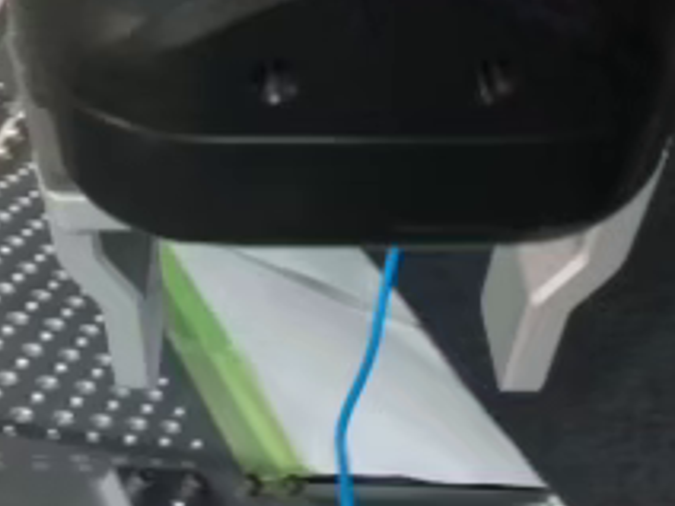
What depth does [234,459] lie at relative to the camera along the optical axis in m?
0.445

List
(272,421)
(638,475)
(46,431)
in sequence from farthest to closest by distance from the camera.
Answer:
(638,475)
(272,421)
(46,431)

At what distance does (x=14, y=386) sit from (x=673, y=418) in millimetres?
473

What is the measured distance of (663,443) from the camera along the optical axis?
681 mm

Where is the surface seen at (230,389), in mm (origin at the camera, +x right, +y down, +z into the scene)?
(-55, 71, 494)

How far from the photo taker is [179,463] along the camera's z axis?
41.5 centimetres

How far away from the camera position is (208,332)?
0.529 m

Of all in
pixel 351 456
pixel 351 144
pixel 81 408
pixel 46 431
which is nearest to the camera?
pixel 351 144

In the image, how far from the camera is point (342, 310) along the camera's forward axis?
27.83 inches

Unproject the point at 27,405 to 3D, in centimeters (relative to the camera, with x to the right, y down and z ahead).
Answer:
(-12.5, 6.1, 37.8)

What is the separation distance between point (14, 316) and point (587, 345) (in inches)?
17.92

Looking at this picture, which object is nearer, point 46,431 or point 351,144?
point 351,144

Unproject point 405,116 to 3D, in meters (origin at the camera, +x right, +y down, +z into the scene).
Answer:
(0.006, -0.012, 0.084)

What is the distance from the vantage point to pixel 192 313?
534 millimetres

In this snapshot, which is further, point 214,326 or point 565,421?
point 565,421

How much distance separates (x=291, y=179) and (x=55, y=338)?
1.186 feet

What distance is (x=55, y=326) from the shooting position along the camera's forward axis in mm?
439

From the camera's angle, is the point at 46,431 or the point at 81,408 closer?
the point at 46,431

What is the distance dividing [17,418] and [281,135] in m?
0.317

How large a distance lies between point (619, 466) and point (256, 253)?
0.297 metres

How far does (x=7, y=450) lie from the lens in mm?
350

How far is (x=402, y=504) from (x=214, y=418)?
0.444 ft

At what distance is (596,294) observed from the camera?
74.0 centimetres
